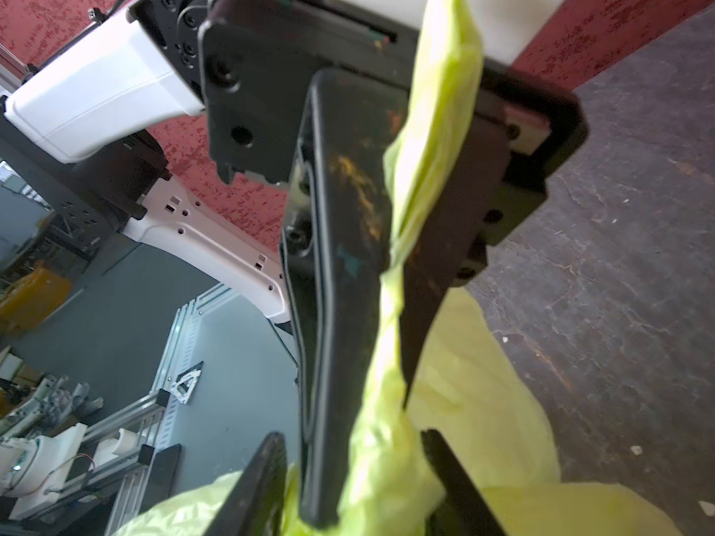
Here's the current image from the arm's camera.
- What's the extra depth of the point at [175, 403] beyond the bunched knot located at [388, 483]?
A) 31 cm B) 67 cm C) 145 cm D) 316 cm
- B
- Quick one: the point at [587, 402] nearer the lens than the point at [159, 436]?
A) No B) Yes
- B
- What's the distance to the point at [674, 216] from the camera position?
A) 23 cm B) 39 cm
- B
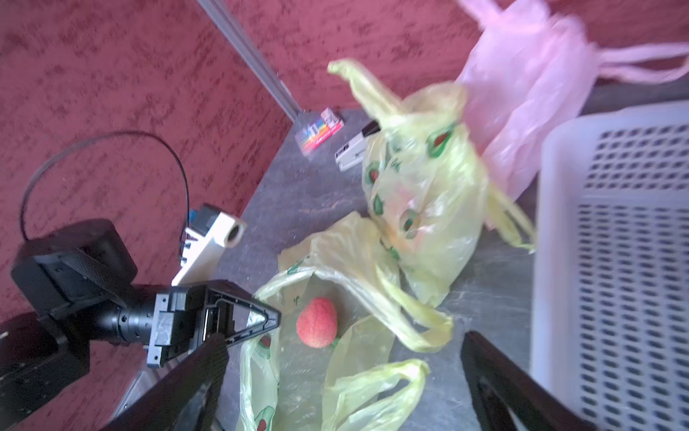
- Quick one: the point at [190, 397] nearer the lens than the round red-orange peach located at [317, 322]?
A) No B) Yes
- B
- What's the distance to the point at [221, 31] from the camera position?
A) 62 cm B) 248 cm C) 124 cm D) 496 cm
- A
